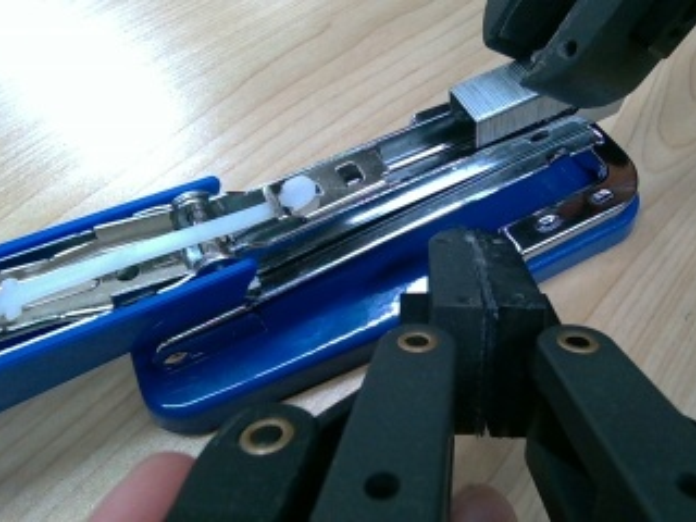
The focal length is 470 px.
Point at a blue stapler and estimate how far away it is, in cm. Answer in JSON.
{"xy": [235, 286], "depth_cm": 9.0}
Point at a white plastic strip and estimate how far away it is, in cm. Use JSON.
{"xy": [20, 292], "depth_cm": 8.0}
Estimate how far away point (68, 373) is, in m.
0.085
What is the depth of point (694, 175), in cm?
14.7
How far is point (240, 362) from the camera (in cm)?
9.8
